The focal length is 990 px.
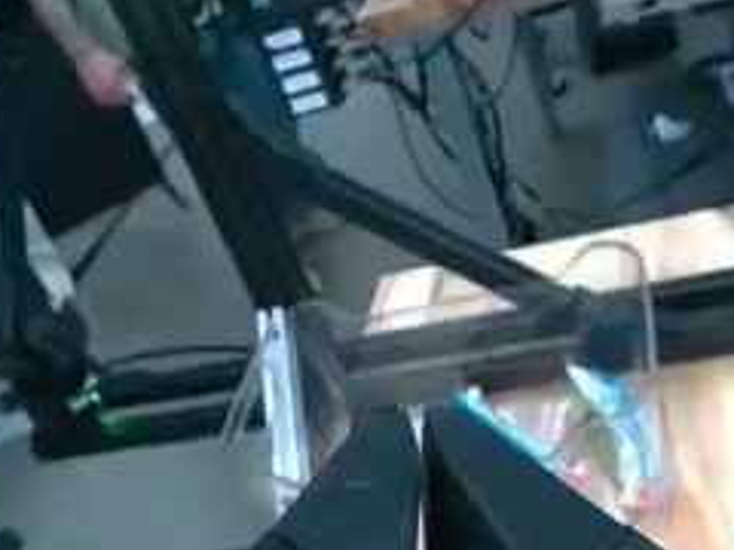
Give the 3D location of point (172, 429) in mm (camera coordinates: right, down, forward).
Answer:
(-159, 126, 810)

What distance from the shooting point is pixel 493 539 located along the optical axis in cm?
7.6

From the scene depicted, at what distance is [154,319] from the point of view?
2.947 meters

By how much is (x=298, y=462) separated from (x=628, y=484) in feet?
0.727

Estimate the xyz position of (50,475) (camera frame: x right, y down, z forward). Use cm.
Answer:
(-76.8, 48.4, 238.4)

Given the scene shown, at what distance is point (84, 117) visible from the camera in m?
3.586

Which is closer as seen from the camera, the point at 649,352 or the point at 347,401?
the point at 649,352

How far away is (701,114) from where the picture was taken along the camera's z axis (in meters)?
2.345

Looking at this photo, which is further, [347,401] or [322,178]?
[347,401]

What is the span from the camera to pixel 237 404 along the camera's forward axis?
2.166 ft

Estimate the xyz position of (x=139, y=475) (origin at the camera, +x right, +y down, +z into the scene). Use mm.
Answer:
(-522, 457, 2257)

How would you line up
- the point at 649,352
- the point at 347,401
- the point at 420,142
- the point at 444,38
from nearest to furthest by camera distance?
1. the point at 649,352
2. the point at 347,401
3. the point at 444,38
4. the point at 420,142

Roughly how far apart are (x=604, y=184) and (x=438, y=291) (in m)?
1.565

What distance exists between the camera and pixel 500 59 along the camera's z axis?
8.404ft

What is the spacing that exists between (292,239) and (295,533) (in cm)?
61.7

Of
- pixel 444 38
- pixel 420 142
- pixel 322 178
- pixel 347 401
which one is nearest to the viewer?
pixel 322 178

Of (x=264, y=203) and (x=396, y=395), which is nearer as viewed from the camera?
(x=264, y=203)

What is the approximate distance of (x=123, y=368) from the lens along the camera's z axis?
0.866 m

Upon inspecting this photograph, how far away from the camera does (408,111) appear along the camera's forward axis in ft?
6.062

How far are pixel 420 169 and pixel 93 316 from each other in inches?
62.35

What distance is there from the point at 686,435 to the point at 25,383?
51.0 cm

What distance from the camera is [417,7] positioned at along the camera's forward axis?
1.649m

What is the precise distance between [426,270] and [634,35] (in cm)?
51.4
